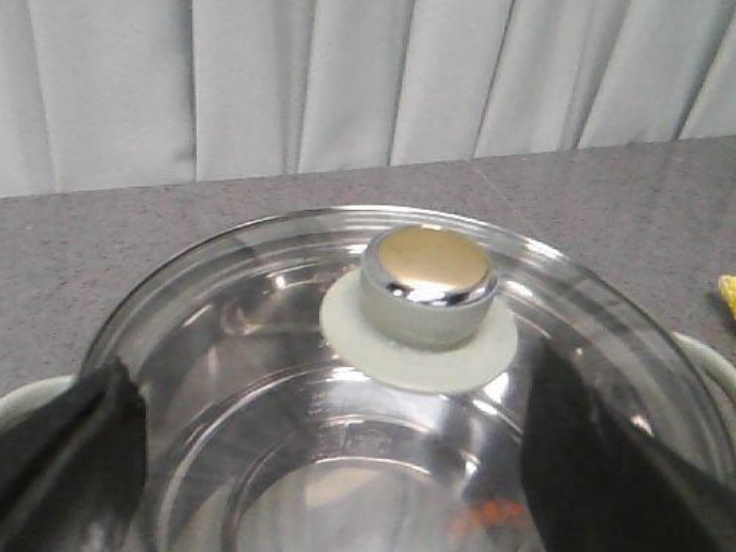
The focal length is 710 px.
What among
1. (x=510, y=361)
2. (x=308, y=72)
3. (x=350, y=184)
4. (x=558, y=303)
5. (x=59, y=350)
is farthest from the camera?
(x=350, y=184)

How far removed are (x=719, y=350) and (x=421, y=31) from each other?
1.157 feet

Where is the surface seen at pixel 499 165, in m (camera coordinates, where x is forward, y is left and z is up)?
(0.725, -0.133, 0.112)

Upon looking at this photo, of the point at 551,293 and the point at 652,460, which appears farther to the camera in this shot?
the point at 551,293

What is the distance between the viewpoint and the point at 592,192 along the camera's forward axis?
0.696 m

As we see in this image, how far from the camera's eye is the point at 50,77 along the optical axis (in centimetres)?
53.4

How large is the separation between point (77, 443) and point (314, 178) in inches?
23.07

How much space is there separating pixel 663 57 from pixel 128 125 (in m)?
0.527

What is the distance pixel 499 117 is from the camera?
2.342 ft

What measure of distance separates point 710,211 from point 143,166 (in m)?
0.525

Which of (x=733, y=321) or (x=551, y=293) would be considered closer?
(x=551, y=293)

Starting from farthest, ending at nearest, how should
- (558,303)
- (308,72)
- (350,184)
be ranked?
(350,184) → (308,72) → (558,303)

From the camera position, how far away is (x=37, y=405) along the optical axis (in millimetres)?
278

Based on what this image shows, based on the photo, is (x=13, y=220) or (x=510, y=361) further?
(x=13, y=220)

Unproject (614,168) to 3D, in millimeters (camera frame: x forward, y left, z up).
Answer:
(745, -254, 112)

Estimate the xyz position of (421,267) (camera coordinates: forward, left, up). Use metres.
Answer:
(0.237, -0.018, 0.003)

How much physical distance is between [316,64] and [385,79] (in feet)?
0.249

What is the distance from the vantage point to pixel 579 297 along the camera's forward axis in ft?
1.079

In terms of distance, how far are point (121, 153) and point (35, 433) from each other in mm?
551

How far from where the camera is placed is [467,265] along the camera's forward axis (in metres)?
0.240

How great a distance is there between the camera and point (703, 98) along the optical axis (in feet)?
2.584

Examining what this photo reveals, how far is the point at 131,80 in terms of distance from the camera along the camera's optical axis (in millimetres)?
558

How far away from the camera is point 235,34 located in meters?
0.558
